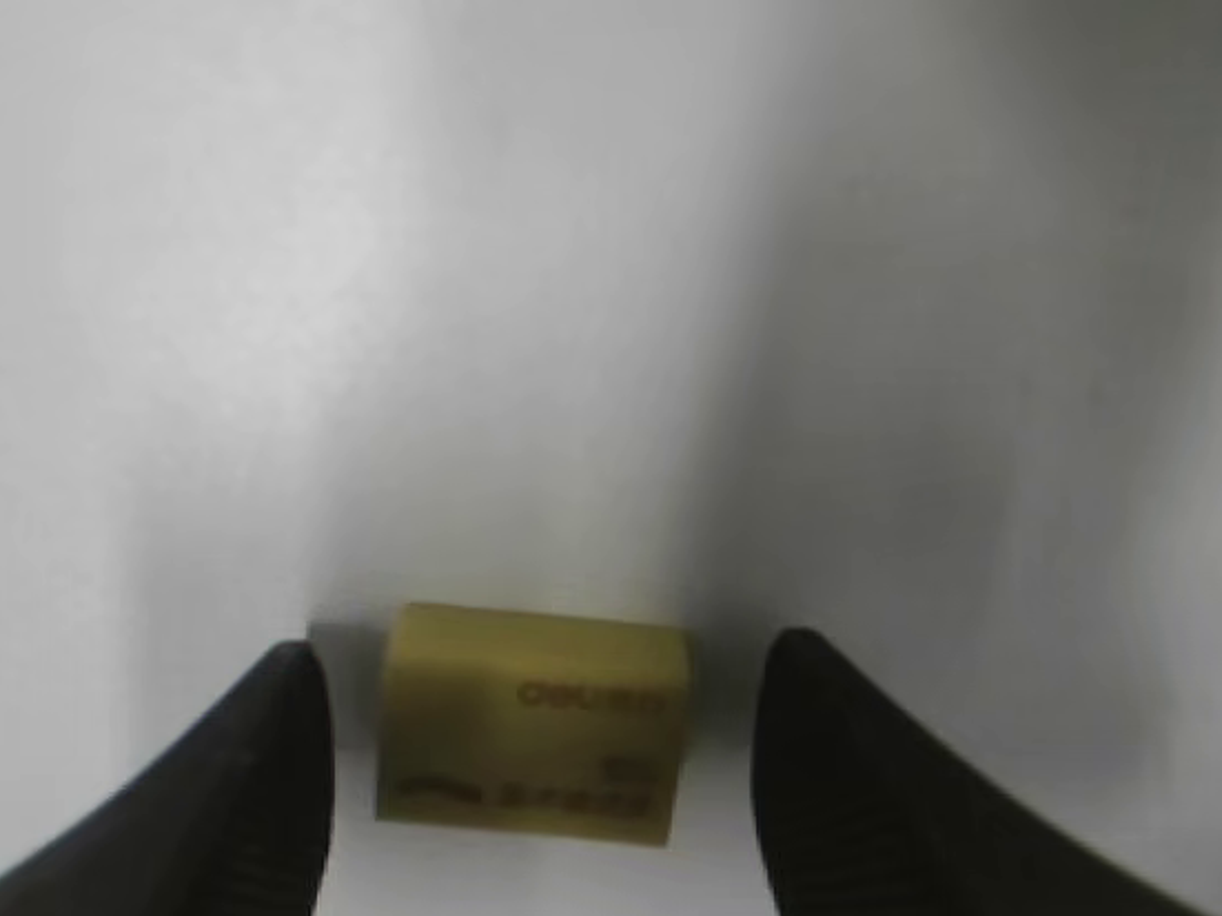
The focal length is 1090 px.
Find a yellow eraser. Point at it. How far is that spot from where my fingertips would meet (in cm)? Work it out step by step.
Where the fingertips would meet: pixel (546, 718), depth ≈ 12.1 cm
Yellow eraser: pixel (535, 721), depth ≈ 10.9 cm
Ahead = object depth - fingertip depth = 10.9 - 12.1 = -1.2 cm
Right of the fingertips ≈ -0.1 cm
Down from the fingertips ≈ -0.2 cm
Distance = sqrt(ahead^2 + right^2 + down^2) = sqrt((-1.2)^2 + (-0.1)^2 + (-0.2)^2) = 1.2 cm
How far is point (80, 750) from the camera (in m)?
0.122
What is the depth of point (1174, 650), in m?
0.115
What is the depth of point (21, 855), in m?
0.128
